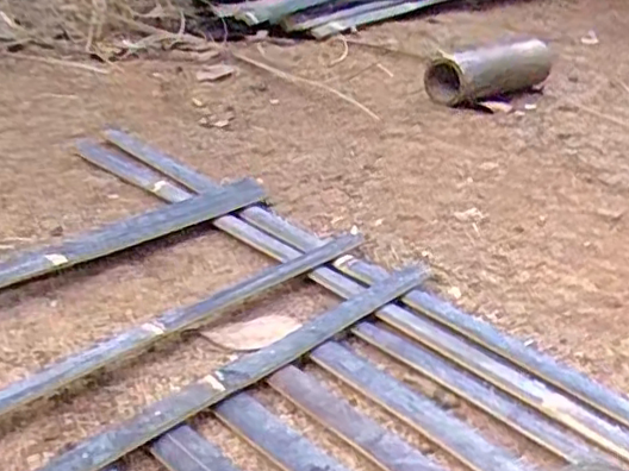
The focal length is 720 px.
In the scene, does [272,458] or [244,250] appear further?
[244,250]

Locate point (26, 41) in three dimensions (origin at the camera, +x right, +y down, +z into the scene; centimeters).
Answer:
(-56.6, -38.4, 144.1)

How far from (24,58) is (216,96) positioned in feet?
1.325

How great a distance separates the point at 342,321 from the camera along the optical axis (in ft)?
2.323

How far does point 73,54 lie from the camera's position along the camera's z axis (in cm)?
145.0

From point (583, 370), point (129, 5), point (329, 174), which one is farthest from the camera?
point (129, 5)

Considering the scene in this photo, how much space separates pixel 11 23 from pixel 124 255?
0.928m

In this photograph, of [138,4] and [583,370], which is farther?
[138,4]

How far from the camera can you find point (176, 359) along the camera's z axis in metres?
0.665

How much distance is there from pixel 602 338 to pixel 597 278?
131 mm

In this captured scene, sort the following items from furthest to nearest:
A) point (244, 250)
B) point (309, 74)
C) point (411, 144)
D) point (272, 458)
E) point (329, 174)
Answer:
point (309, 74)
point (411, 144)
point (329, 174)
point (244, 250)
point (272, 458)

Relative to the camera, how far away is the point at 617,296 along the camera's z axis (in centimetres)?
84.5

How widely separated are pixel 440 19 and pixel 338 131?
85.5 centimetres

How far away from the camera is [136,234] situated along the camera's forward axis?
0.819 metres

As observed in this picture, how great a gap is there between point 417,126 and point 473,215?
28.5 cm

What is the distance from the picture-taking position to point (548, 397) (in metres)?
0.657

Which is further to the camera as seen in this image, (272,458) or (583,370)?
(583,370)

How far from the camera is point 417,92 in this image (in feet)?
4.512

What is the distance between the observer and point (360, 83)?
138.7 centimetres

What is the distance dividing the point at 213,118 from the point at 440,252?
1.603 feet

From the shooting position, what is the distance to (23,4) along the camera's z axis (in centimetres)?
153.6

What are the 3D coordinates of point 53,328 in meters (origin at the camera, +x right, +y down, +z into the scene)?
(-0.246, 0.088, 0.689)

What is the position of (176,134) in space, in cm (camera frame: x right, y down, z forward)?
(-21.0, -15.4, 111.2)
